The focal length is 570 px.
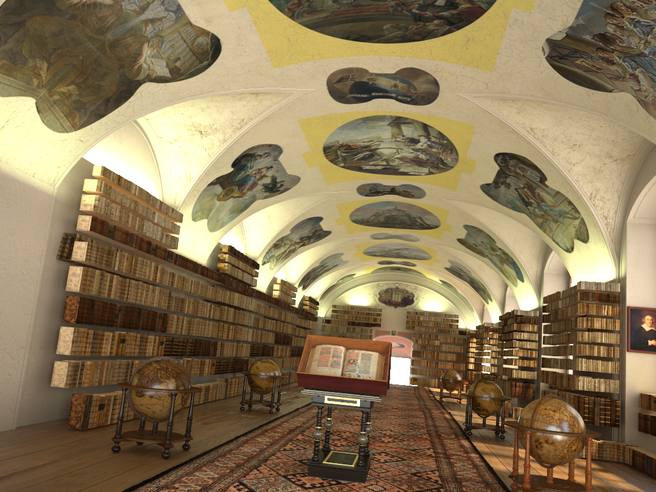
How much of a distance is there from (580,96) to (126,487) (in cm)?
936

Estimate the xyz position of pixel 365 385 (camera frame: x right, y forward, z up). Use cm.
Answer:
(51, 778, -175)

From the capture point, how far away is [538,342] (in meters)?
20.6

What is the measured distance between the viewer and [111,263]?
11.1 meters

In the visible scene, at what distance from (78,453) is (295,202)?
13.6 metres

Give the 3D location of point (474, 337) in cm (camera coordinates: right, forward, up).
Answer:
(919, 3565, -502)

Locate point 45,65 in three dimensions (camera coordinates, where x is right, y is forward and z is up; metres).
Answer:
(-4.23, 8.49, 2.86)

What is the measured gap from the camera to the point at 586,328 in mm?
13283

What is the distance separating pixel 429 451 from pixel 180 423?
5110 mm

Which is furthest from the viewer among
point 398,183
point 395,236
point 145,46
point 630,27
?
point 395,236

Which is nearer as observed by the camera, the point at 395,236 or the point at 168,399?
the point at 168,399

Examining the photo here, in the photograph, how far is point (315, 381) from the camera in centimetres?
789

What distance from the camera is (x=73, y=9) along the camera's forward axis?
8039 mm

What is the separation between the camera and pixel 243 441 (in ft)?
33.2

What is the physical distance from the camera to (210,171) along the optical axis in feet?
47.4

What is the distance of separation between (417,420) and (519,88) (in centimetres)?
954

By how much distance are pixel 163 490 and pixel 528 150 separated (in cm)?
1055

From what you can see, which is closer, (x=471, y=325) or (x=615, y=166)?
(x=615, y=166)

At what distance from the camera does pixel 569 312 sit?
1352 cm

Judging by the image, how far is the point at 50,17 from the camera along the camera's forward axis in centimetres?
791

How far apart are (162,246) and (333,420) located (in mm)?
6119

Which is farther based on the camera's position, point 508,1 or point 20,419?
point 20,419

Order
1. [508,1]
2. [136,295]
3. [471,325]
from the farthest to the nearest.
[471,325] → [136,295] → [508,1]
